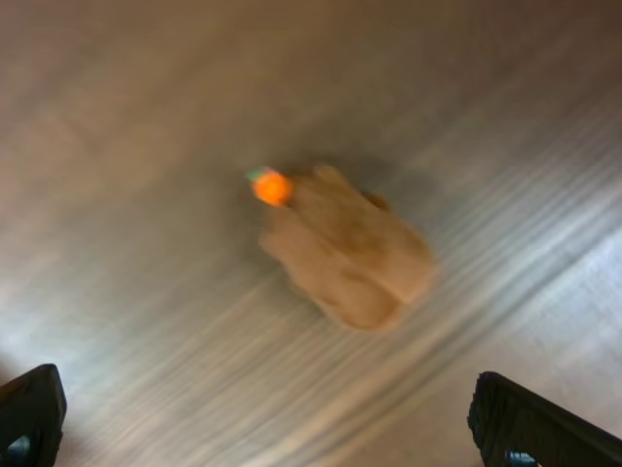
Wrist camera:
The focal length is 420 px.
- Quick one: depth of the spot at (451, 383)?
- approximately 34.2cm
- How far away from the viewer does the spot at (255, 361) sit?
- approximately 33.5cm
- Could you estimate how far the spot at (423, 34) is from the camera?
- approximately 33.6cm
